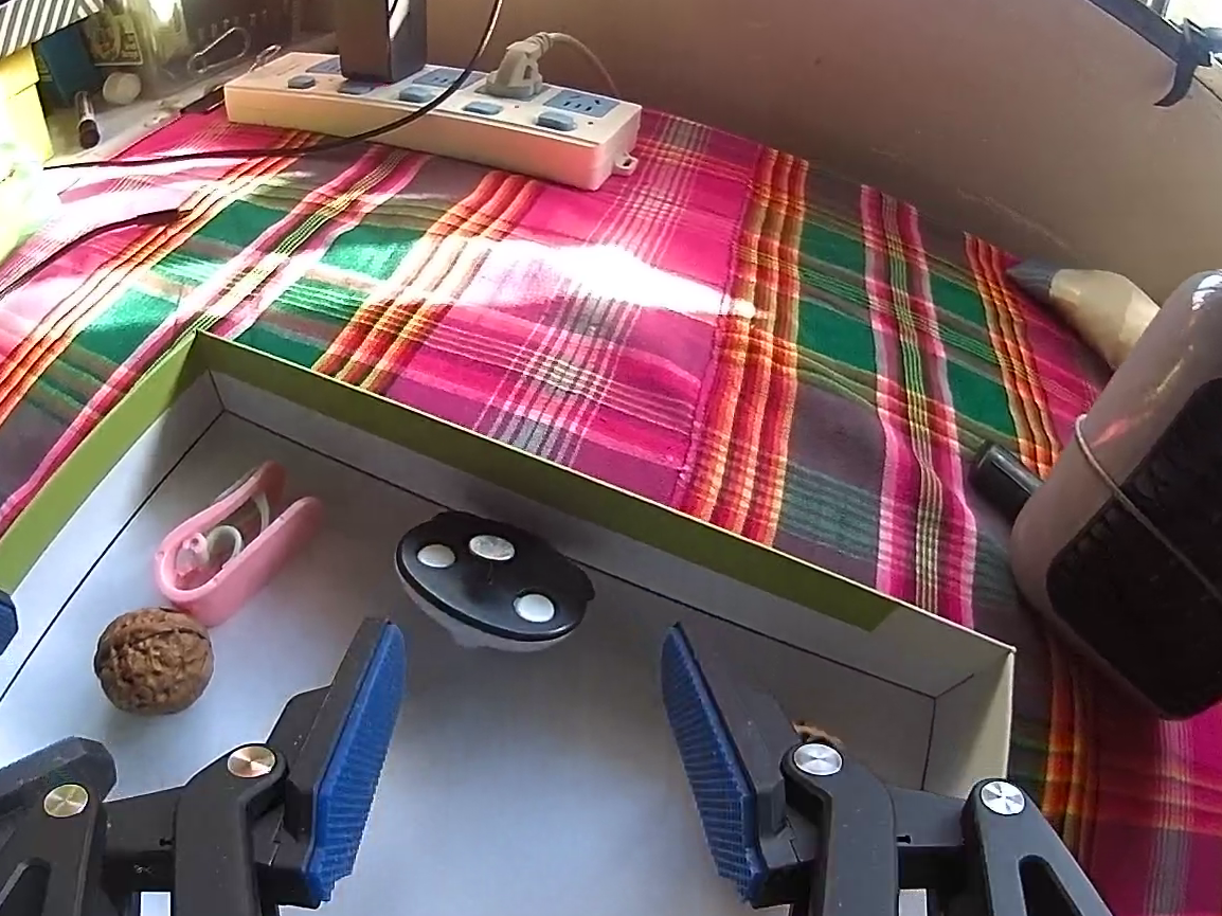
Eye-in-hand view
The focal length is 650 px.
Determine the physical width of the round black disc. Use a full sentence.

The real width of the round black disc is roughly 0.045 m.

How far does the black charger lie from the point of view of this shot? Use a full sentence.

From where the picture was taken, the black charger is about 0.290 m away.

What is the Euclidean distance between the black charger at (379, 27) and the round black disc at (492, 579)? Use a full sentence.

From the black charger to the round black disc it is 0.313 m.

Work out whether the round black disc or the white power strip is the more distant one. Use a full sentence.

Comparing how far the round black disc and the white power strip are from the camera, the farther is the white power strip.

